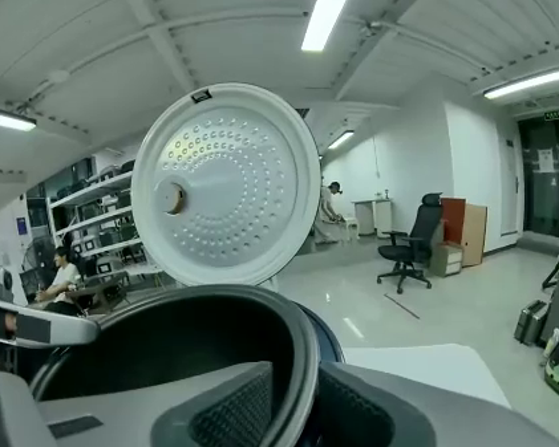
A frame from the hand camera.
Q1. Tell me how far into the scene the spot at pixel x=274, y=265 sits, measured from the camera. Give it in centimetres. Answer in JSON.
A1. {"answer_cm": 23.6}

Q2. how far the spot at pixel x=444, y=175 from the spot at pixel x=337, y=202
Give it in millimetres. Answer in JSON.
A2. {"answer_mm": 2503}

